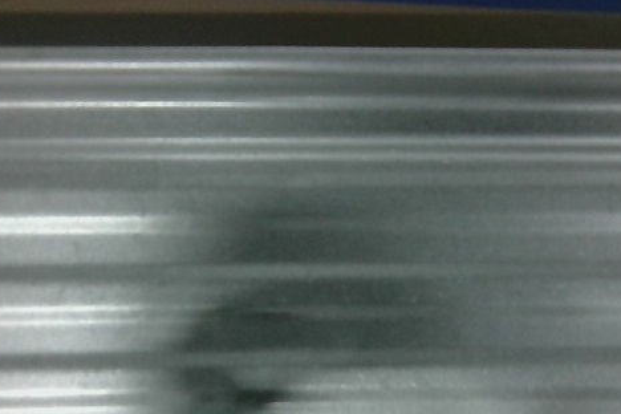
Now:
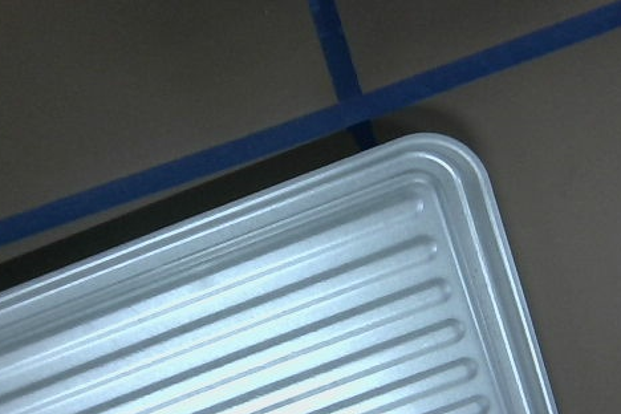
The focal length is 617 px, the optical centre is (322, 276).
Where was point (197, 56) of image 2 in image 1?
out of view
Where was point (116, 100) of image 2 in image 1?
out of view
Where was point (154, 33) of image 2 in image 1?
out of view
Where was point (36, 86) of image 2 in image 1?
out of view
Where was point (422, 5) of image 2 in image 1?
out of view
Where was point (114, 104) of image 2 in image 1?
out of view
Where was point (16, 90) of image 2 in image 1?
out of view
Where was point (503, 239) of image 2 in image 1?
out of view
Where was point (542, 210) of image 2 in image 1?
out of view
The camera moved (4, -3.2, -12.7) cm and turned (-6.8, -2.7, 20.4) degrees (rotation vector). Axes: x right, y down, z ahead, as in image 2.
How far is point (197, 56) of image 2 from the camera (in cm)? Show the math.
In image 1: out of view, so can't triangulate
Depth ≈ 23.7 cm
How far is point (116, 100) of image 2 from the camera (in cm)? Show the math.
In image 1: out of view, so can't triangulate
Depth ≈ 23.9 cm
